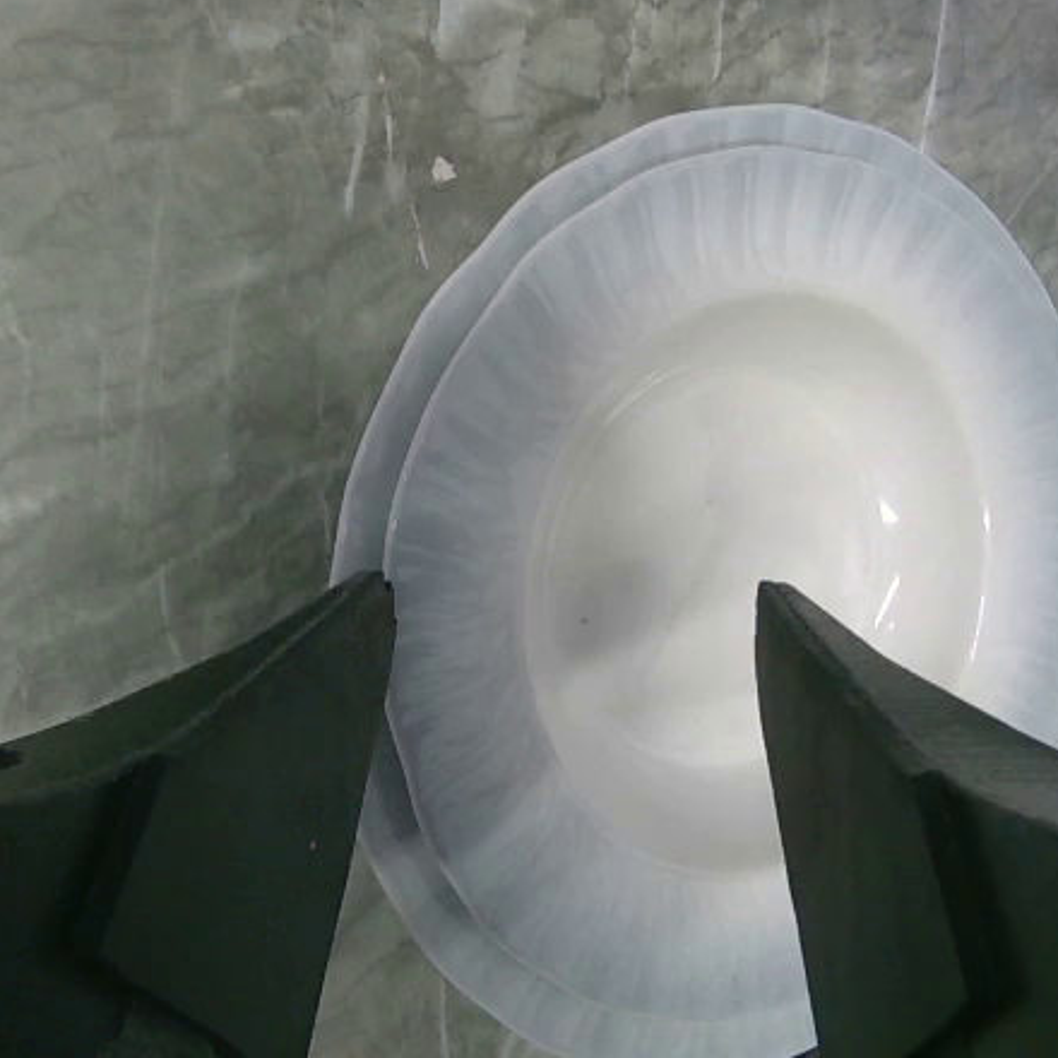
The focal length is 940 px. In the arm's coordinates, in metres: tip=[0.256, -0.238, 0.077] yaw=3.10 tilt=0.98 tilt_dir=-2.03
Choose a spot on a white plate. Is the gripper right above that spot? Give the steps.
White plate: at (765, 366)
Going straight down, the gripper lands at: (506, 581)
Error right in the image ≈ 0.068 m
Error up in the image ≈ 0.045 m
Image right, in the arm's axes = (cos(yaw), sin(yaw)) = (cos(3.10), sin(3.10)) = (-0.999, 0.042)
Image up, in the arm's axes = (-sin(yaw), cos(yaw)) = (-0.042, -0.999)
Move = error right × image right + error up × image up = 0.068 × (-0.999, 0.042) + 0.045 × (-0.042, -0.999) = (-0.070, -0.042) m
Goal = tip + move = (0.256, -0.238) + (-0.070, -0.042) = (0.186, -0.280) m
Distance to move = √((-0.070)² + (-0.042)²) = 0.082 m
Lined up (within 0.02 m)? 0.082 ≥ 0.02, so no
